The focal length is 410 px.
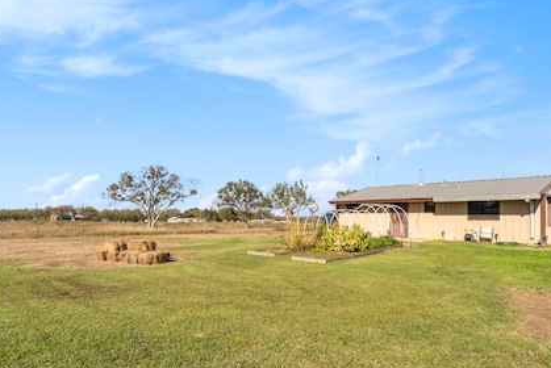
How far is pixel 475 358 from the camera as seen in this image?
186 inches

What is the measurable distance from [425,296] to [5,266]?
42.3ft

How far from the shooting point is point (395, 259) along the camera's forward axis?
46.5 ft

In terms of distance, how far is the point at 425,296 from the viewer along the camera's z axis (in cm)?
819

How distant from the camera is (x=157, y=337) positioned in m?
5.42

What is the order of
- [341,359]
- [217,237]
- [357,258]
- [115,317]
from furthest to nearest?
1. [217,237]
2. [357,258]
3. [115,317]
4. [341,359]

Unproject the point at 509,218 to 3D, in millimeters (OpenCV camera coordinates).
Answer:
(11493, 1788, 20520)

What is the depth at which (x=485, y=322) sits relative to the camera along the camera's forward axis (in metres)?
6.29

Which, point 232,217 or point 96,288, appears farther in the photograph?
point 232,217

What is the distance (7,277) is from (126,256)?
4146 millimetres

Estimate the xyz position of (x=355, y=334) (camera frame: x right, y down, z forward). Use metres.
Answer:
(1.11, 2.10, 5.61)

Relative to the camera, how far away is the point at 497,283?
384 inches

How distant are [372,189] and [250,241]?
1005cm

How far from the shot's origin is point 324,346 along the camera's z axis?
511 cm

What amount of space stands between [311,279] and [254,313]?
3.79m

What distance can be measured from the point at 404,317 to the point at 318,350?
2.20 metres

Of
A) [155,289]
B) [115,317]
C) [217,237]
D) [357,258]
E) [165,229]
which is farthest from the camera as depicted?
[165,229]

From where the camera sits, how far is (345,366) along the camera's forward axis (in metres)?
4.45

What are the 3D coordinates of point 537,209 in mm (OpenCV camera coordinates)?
(12384, 1289, 19841)

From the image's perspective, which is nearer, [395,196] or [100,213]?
[395,196]

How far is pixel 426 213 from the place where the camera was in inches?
930

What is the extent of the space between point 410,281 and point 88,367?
7.62 m

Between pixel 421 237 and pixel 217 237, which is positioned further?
pixel 217 237
